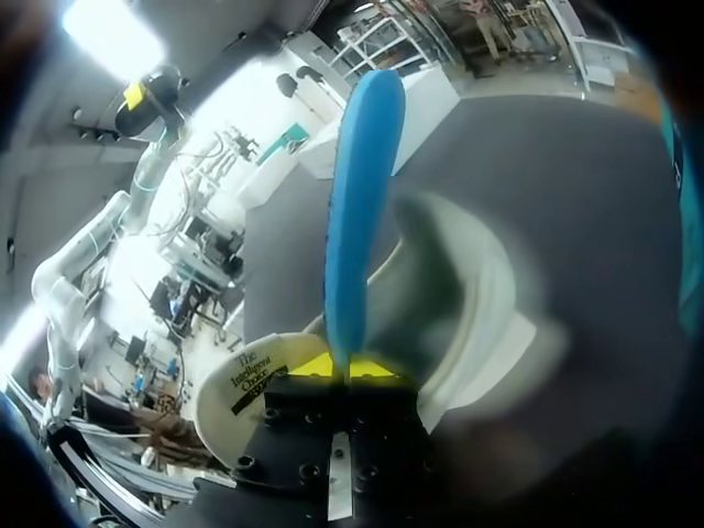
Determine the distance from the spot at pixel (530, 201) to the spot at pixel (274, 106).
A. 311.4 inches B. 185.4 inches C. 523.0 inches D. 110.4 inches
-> B
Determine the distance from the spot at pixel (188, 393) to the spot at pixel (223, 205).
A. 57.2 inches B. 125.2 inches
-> B
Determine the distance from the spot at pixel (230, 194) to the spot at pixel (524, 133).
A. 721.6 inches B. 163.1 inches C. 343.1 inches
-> B
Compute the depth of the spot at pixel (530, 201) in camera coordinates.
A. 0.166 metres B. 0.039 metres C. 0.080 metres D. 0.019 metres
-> A
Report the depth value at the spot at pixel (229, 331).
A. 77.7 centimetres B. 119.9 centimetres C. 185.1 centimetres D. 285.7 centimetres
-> C
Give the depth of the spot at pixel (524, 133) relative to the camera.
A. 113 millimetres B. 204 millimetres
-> B
